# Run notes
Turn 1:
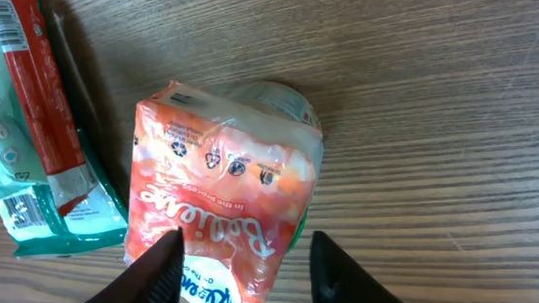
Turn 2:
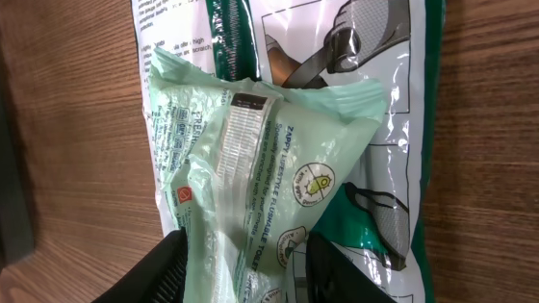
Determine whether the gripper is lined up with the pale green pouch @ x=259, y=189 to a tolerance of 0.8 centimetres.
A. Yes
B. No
B.

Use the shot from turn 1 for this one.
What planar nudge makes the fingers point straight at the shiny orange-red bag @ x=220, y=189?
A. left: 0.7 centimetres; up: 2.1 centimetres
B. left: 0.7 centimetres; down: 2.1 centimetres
A.

